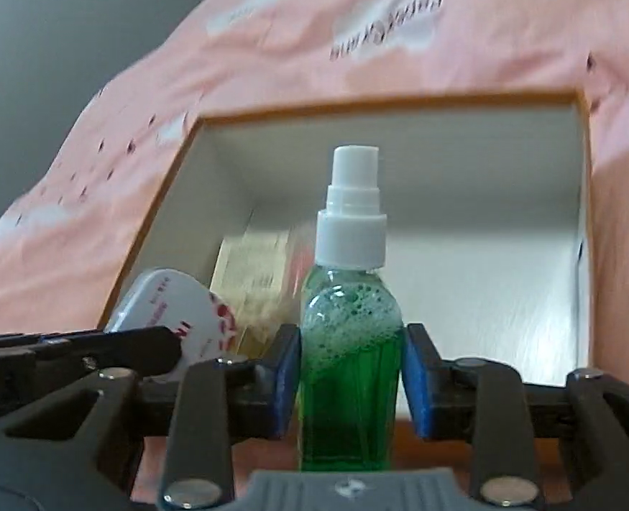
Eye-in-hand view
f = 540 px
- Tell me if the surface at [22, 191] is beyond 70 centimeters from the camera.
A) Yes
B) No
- A) Yes
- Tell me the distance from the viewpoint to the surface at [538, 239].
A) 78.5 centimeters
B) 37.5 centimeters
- B) 37.5 centimeters
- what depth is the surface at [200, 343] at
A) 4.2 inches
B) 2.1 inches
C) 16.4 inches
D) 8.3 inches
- D) 8.3 inches
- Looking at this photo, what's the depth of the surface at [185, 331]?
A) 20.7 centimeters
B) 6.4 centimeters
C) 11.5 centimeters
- A) 20.7 centimeters
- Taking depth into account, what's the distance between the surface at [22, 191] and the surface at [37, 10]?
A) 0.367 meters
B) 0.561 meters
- B) 0.561 meters
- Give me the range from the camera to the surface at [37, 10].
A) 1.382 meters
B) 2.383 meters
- A) 1.382 meters
